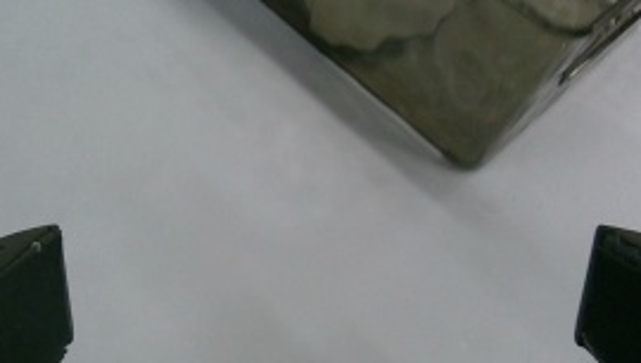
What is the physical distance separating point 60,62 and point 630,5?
218 mm

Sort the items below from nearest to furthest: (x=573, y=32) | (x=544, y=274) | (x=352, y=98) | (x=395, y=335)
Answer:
(x=573, y=32)
(x=395, y=335)
(x=544, y=274)
(x=352, y=98)

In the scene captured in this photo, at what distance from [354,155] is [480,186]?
53 mm

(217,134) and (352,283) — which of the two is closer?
(352,283)

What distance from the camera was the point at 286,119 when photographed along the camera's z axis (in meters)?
0.222

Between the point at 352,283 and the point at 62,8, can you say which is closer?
the point at 352,283

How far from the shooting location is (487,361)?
0.587 feet

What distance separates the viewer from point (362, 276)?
18.9 cm

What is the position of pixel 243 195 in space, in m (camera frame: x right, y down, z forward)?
(-0.030, 0.006, 0.200)

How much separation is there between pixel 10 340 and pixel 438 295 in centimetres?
15.0

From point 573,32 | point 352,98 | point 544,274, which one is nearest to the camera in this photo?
point 573,32

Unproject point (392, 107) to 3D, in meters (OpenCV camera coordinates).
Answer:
(0.030, -0.031, 0.225)

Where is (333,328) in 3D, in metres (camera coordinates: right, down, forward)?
(0.004, 0.051, 0.177)

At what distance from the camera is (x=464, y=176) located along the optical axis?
0.218 m

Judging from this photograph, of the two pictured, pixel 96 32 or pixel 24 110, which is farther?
pixel 96 32

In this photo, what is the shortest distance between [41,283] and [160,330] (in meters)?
0.100

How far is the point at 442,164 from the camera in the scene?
22.0 centimetres

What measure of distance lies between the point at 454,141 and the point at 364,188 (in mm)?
40

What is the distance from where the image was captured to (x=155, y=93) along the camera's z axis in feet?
0.720

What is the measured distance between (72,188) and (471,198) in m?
0.157

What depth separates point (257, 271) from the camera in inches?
7.25

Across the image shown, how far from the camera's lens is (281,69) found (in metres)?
0.235

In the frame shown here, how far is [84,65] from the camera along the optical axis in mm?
223
